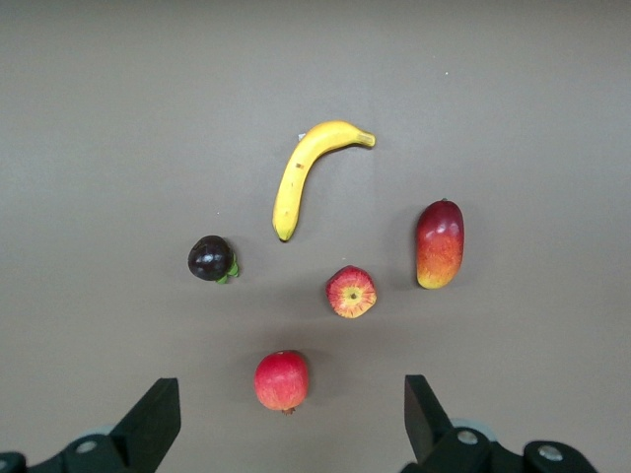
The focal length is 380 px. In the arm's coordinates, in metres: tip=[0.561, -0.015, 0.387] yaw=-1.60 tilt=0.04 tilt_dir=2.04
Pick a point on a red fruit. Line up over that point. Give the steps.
Red fruit: at (281, 376)
Going straight down, the gripper lands at: (320, 255)
Error right in the image: about -0.053 m
Error up in the image: about -0.155 m
Image right, in the arm's axes = (cos(yaw), sin(yaw)) = (cos(-1.60), sin(-1.60)) = (-0.029, -1.000)
Image up, in the arm's axes = (-sin(yaw), cos(yaw)) = (1.000, -0.029)
Move = error right * image right + error up * image up = -0.053 * (-0.029, -1.000) + (-0.155) * (1.000, -0.029) = (-0.153, 0.057) m
New position = tip + move = (0.561, -0.015) + (-0.153, 0.057) = (0.408, 0.042) m
Distance to move = sqrt((-0.153)^2 + 0.057^2) = 0.163 m
Already lined up (within 0.02 m)? 0.163 >= 0.02, so no
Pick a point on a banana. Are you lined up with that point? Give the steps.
Banana: at (331, 135)
Going straight down, the gripper lands at: (320, 255)
Error right in the image: about 0.017 m
Error up in the image: about 0.165 m
Image right, in the arm's axes = (cos(yaw), sin(yaw)) = (cos(-1.60), sin(-1.60)) = (-0.029, -1.000)
Image up, in the arm's axes = (-sin(yaw), cos(yaw)) = (1.000, -0.029)
Move = error right * image right + error up * image up = 0.017 * (-0.029, -1.000) + 0.165 * (1.000, -0.029) = (0.165, -0.022) m
New position = tip + move = (0.561, -0.015) + (0.165, -0.022) = (0.726, -0.037) m
Distance to move = sqrt(0.165^2 + (-0.022)^2) = 0.166 m
Lined up (within 0.02 m)? 0.166 >= 0.02, so no
